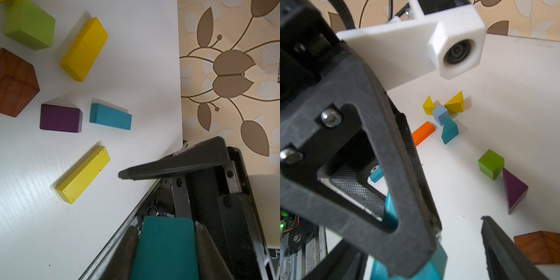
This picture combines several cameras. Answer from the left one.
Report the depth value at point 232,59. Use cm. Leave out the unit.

53.1

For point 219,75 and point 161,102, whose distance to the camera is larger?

point 219,75

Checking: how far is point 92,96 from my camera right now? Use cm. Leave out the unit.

28.1

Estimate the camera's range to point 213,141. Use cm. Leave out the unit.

13.4

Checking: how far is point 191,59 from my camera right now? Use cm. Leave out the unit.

60.6

